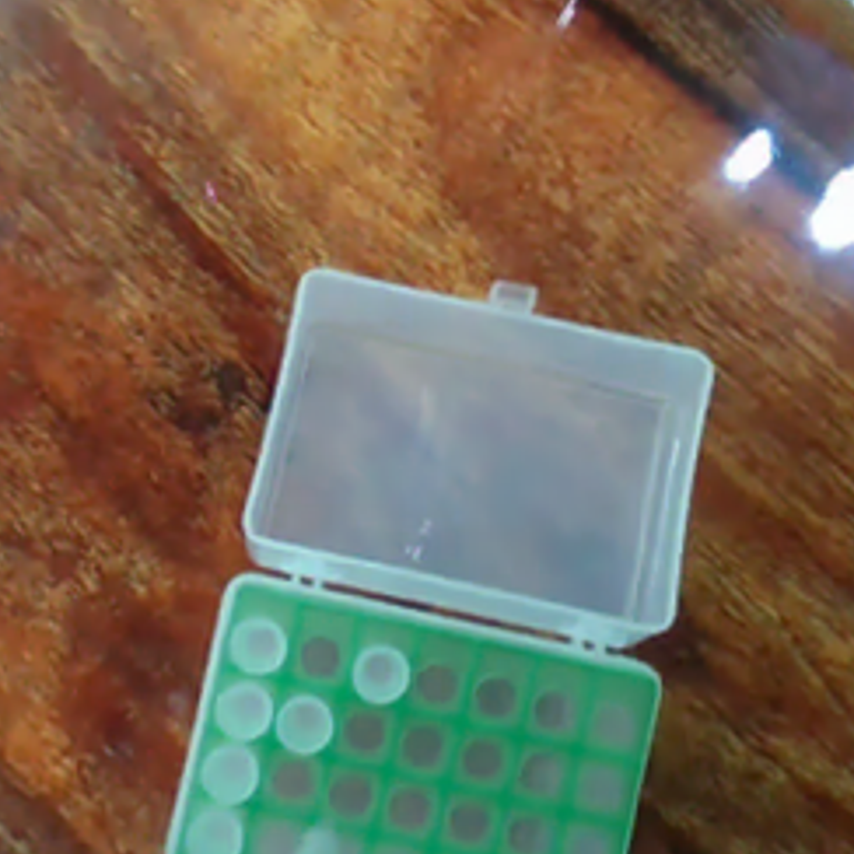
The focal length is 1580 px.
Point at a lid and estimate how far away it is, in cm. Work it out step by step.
Location: (484, 432)
Opposite edges: (275, 400), (688, 496)
Size in pixels = √((688 - 275)² + (496 - 400)²) = 424 px
True size ≈ 13.4 cm
Distance = focal length · true size / size in pixels = 1580 · 13.4 / 424 = 49.9 cm
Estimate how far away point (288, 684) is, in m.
0.434
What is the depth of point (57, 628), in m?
0.576
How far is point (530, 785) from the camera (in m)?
0.437
